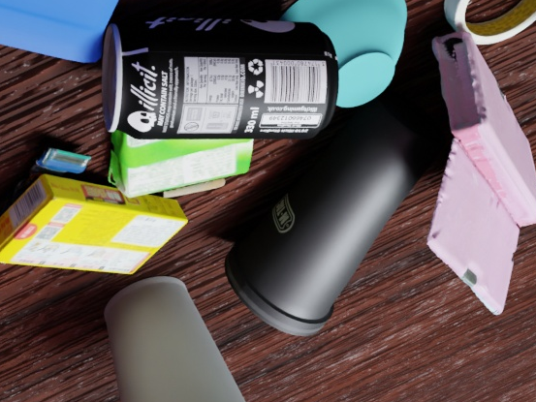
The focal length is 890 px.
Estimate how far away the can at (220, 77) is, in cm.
59.1
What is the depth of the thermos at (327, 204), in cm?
76.0
